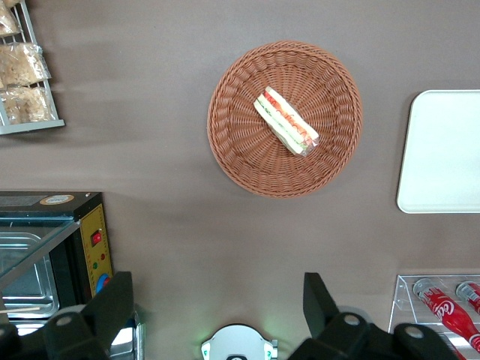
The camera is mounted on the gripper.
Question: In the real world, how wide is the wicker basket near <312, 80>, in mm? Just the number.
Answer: 292

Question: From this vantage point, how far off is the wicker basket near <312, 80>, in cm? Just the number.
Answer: 56.8

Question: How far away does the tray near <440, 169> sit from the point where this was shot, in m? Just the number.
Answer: 0.630

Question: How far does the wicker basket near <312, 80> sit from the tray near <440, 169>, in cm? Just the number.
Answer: 34.6

